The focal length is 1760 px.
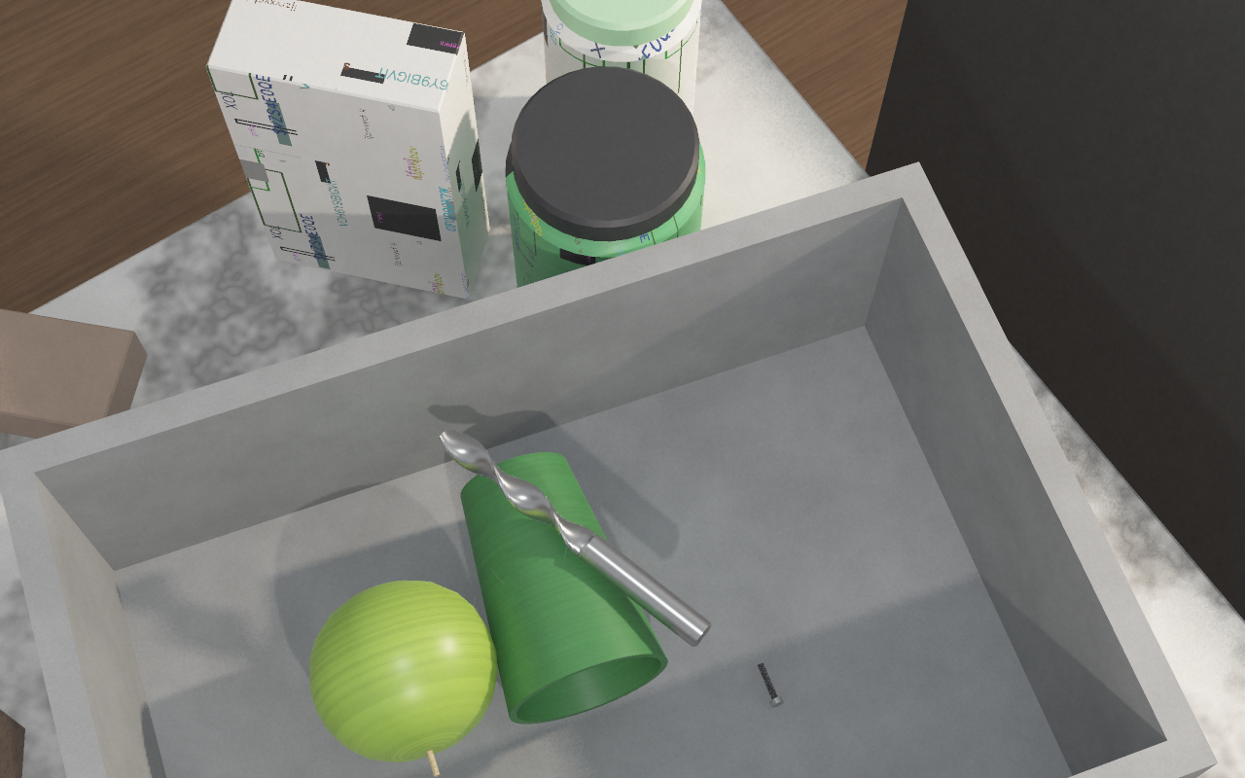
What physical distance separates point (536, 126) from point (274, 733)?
27.5cm

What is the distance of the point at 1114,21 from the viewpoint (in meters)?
0.953

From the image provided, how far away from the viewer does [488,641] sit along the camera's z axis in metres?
0.701

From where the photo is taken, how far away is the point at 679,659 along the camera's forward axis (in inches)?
29.61

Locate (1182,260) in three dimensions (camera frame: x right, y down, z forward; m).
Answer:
(0.323, -0.074, 1.018)

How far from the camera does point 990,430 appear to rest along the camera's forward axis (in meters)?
0.697

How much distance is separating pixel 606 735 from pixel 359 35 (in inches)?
11.95

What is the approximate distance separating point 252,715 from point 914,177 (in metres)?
0.354

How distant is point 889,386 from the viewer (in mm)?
805

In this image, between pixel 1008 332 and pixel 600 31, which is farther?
pixel 1008 332

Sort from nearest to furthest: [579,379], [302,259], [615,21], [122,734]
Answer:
[122,734] < [615,21] < [579,379] < [302,259]

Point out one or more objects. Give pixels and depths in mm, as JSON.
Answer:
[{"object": "bolt", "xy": [769, 687], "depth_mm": 743}, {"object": "jar", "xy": [600, 171], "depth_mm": 695}]

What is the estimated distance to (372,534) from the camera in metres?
0.774

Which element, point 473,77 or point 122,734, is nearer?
point 122,734

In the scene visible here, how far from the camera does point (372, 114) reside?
693mm

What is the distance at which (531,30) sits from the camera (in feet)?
6.345

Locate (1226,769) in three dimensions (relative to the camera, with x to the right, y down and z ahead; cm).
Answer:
(25.2, 15.9, 73.7)

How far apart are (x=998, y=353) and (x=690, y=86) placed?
7.59 inches
